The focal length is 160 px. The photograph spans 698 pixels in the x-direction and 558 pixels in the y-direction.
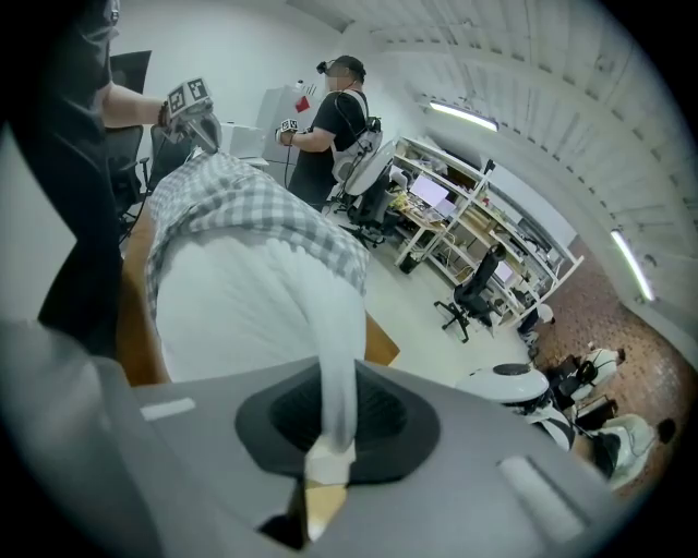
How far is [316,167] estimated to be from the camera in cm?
89.3

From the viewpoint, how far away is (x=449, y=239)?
2.718 metres

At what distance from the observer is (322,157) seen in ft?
2.823

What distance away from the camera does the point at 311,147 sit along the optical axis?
76.6 centimetres

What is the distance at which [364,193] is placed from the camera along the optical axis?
183.5 cm

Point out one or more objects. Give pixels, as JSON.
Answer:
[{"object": "white pillow", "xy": [253, 311]}]

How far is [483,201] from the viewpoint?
7.245 feet
